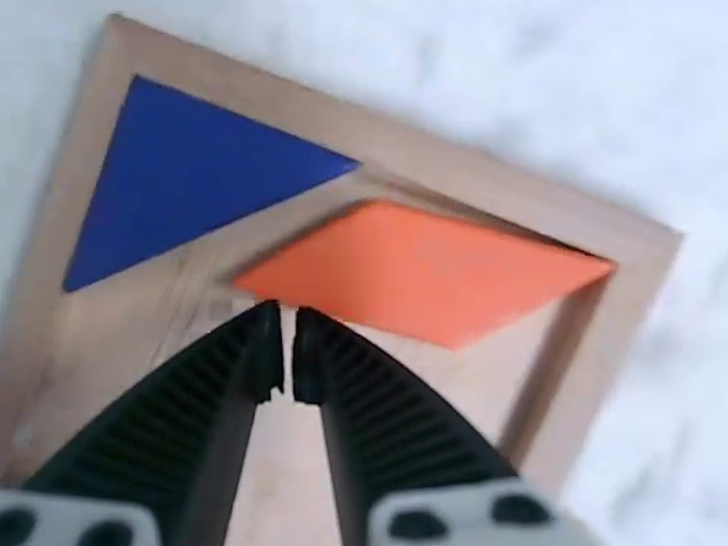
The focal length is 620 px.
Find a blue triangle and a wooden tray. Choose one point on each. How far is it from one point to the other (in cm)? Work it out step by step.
Blue triangle: at (182, 172), depth ≈ 14.1 cm
Wooden tray: at (629, 282), depth ≈ 14.0 cm
Difference across the image ≈ 10.3 cm
Depth difference = 14.1 - 14.0 = 0.1 cm
Distance = √(difference across the image² + depth difference²) = √(10.3² + 0.1²) = 10.3 cm
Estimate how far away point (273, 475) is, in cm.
15.1
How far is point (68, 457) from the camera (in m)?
0.087
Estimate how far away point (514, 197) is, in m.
0.138
